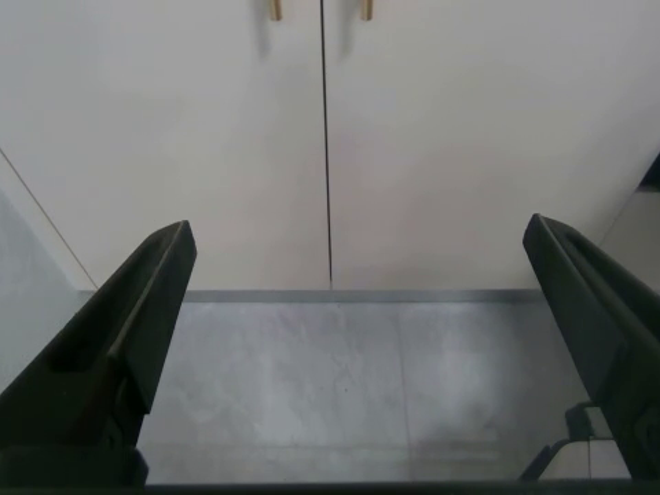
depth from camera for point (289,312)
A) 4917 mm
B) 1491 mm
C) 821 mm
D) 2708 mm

C

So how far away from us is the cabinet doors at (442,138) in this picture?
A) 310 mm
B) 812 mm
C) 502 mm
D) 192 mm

C

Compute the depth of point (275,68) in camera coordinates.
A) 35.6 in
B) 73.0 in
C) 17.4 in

C

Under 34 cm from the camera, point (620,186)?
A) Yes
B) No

B

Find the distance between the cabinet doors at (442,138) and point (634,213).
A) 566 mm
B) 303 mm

B

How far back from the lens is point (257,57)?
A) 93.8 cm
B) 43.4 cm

B

